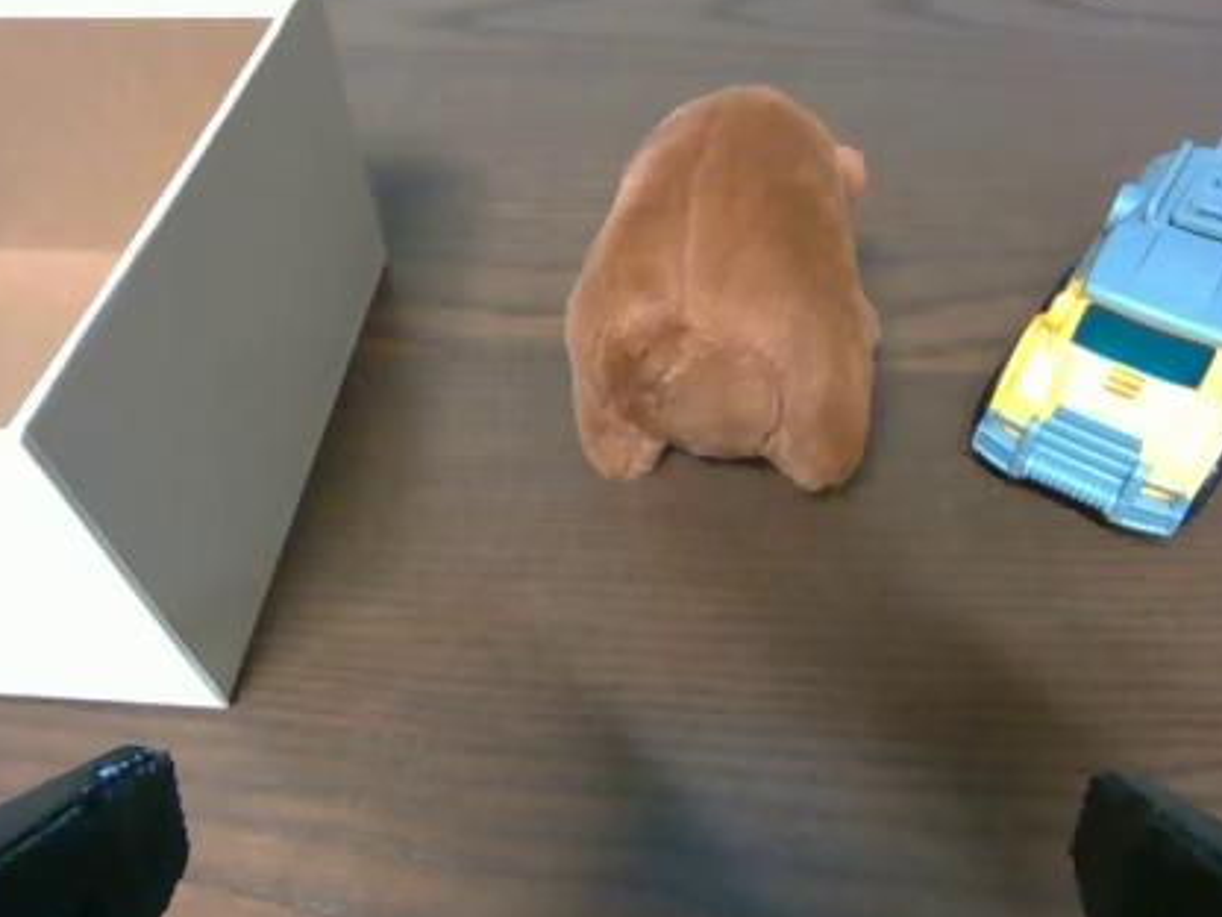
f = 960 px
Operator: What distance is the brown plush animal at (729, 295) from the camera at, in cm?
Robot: Maybe 23.2 centimetres.
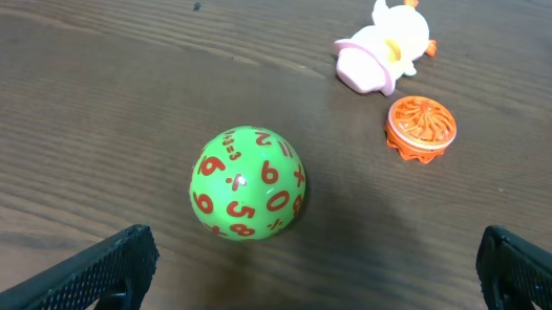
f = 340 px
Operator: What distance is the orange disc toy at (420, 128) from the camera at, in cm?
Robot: Maybe 25.2 centimetres.
